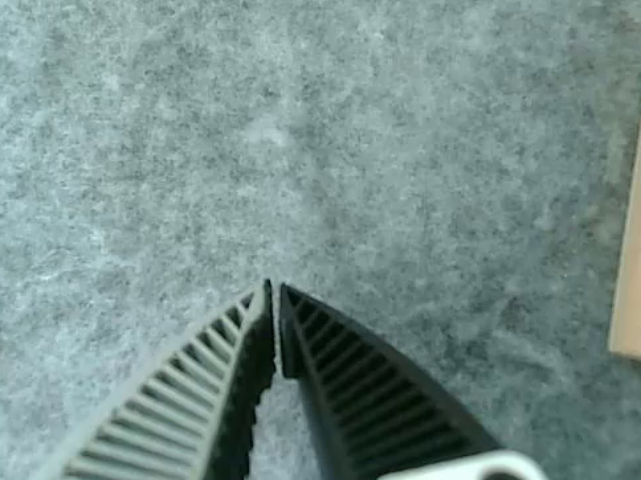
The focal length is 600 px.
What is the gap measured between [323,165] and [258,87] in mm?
28

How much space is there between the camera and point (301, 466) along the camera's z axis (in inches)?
5.52

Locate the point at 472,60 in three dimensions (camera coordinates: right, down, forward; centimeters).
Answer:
(4.0, -4.8, 15.6)

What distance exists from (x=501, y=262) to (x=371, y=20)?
0.241 ft

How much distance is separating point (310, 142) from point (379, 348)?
0.070 metres

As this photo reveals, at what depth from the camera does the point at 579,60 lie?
0.154 m

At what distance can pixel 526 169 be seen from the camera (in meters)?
0.150

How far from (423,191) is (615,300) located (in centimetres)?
5.2

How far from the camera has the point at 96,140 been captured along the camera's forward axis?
16.1cm

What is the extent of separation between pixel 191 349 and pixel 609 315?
0.097m

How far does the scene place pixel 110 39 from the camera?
0.166 metres

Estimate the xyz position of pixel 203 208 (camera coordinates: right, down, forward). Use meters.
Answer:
(-0.030, -0.008, 0.155)

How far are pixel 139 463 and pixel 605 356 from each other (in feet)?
0.352

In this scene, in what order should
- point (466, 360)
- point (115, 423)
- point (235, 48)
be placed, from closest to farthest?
point (115, 423)
point (466, 360)
point (235, 48)

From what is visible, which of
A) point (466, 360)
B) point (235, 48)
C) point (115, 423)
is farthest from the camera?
point (235, 48)

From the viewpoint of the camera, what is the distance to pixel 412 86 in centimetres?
15.6

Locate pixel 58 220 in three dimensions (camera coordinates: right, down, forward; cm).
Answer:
(-6.8, -0.5, 15.8)

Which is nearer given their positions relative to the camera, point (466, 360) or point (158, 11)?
point (466, 360)

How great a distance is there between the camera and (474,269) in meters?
0.146

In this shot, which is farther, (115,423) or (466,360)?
(466,360)

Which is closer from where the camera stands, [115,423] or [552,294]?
[115,423]

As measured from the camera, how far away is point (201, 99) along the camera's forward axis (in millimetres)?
160

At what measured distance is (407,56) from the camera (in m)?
0.158
